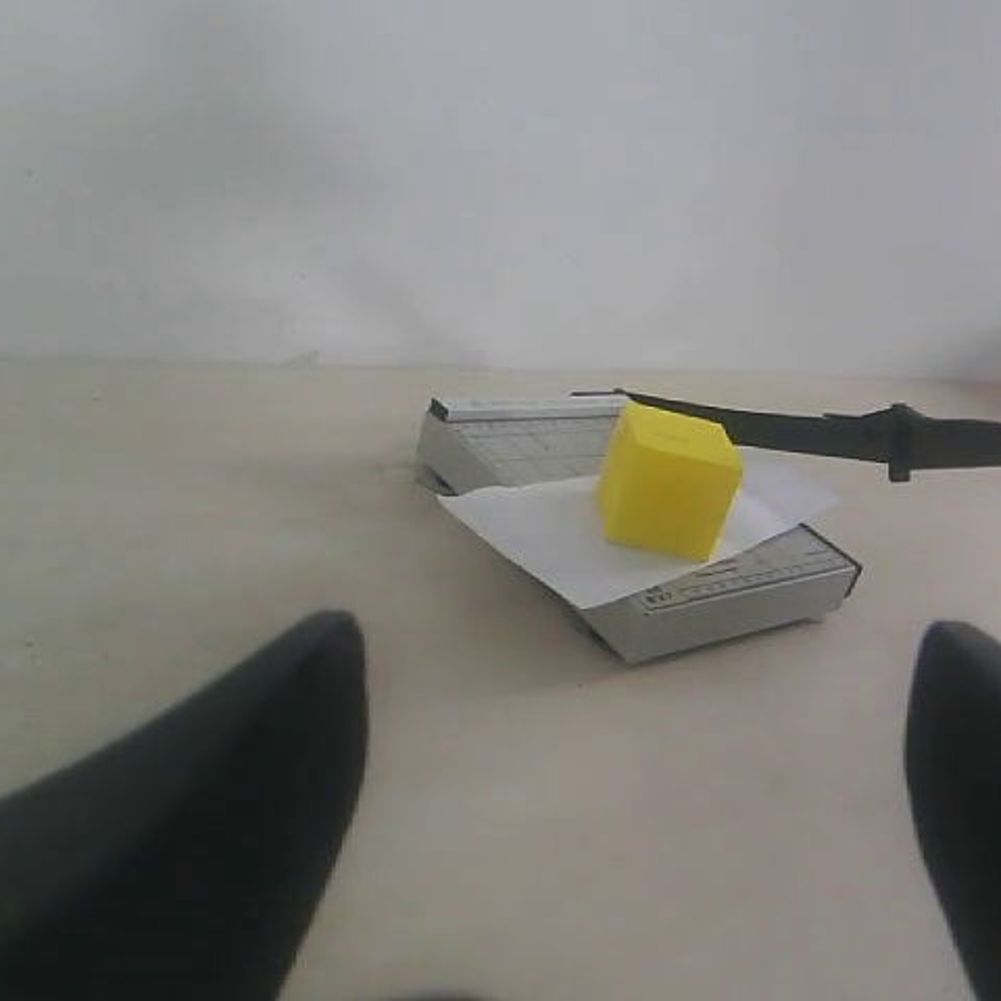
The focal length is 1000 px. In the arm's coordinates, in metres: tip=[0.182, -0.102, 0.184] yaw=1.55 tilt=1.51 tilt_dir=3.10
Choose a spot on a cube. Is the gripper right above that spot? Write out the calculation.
Cube: pixel (670, 480)
Spot straight below the gripper: below the picture
Error right in the picture: about 0.065 m
Error up in the picture: about 0.380 m
Picture right, in the arm's axes = (cos(yaw), sin(yaw)) = (cos(1.55), sin(1.55)) = (0.021, 1.000)
Picture up, in the arm's axes = (-sin(yaw), cos(yaw)) = (-1.000, 0.021)
Move = error right * picture right + error up * picture up = 0.065 * (0.021, 1.000) + 0.380 * (-1.000, 0.021) = (-0.379, 0.073) m
Target = tip + move = (0.182, -0.102) + (-0.379, 0.073) = (-0.197, -0.029) m
Length of the move = sqrt((-0.379)^2 + 0.073^2) = 0.386 m
Lined up (within 0.02 m)? 0.386 >= 0.02, so no
